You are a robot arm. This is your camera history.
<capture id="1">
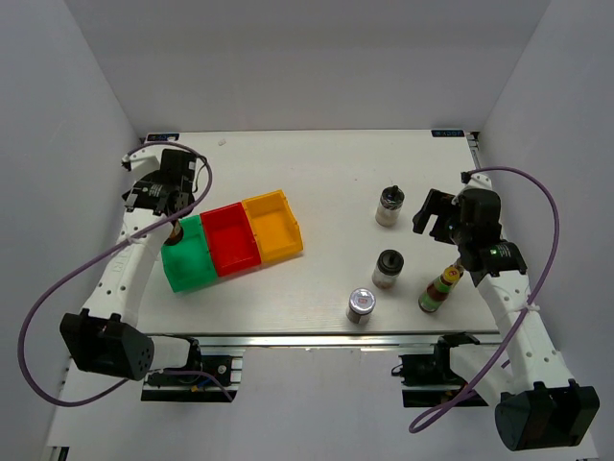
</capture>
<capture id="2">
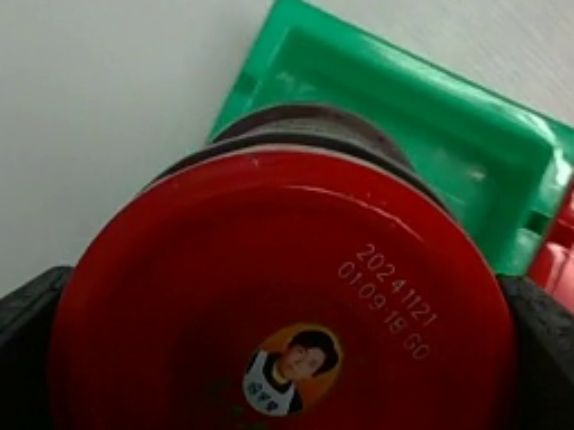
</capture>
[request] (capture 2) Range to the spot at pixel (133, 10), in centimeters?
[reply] 39.2
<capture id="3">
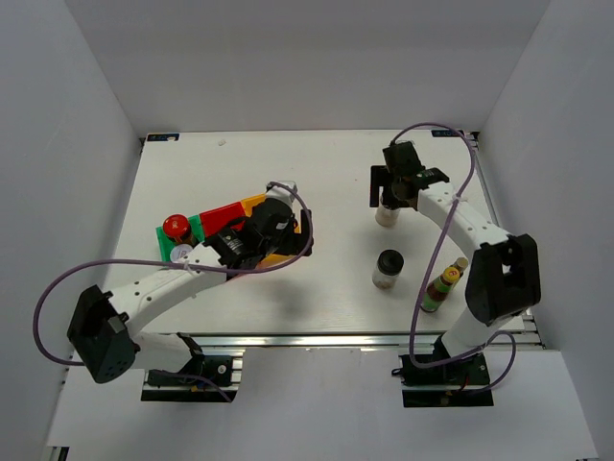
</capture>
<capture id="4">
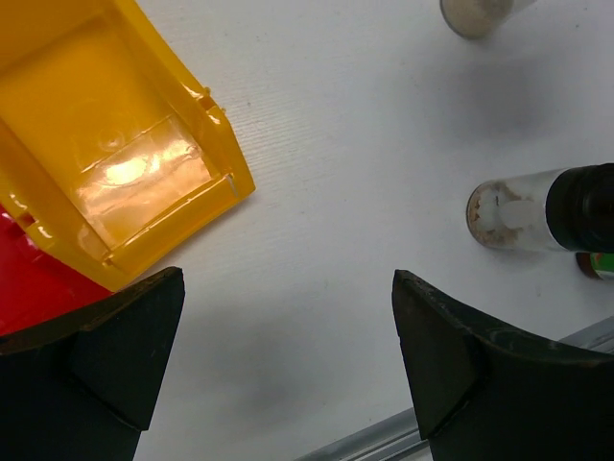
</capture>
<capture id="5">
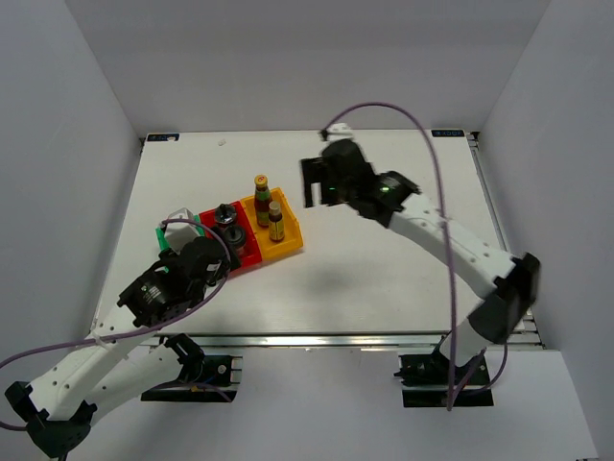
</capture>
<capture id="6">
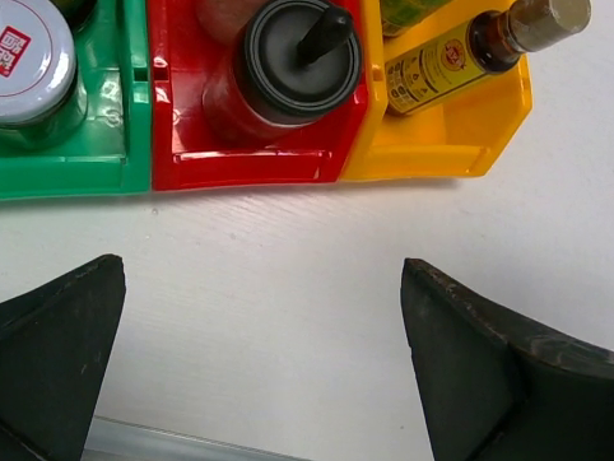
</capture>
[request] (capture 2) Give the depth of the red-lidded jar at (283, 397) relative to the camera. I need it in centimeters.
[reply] 11.3
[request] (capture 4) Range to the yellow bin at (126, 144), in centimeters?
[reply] 27.5
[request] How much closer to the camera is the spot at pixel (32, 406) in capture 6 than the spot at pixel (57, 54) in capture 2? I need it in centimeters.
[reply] 30.2
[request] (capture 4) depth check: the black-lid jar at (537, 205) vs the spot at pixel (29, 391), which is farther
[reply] black-lid jar at (537, 205)
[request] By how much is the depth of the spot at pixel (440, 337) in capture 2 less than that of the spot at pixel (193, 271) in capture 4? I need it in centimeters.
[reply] 17.9
